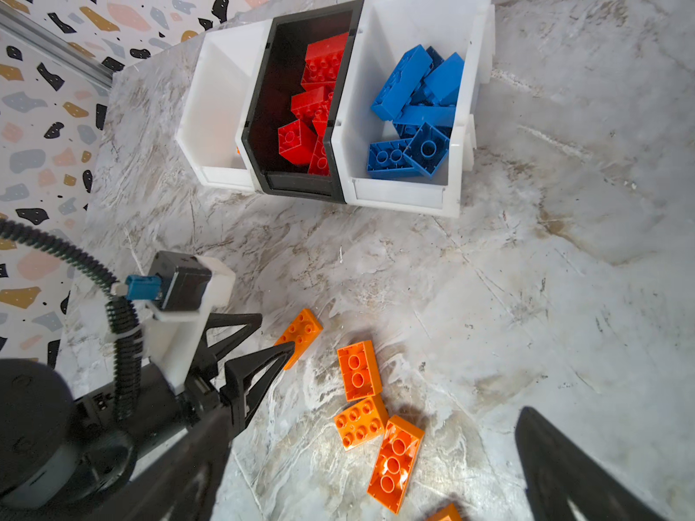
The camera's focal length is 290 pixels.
[request] What's the distance from the claw tips to the bins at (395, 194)?
[1] 11 cm
[2] 22 cm
[reply] 2
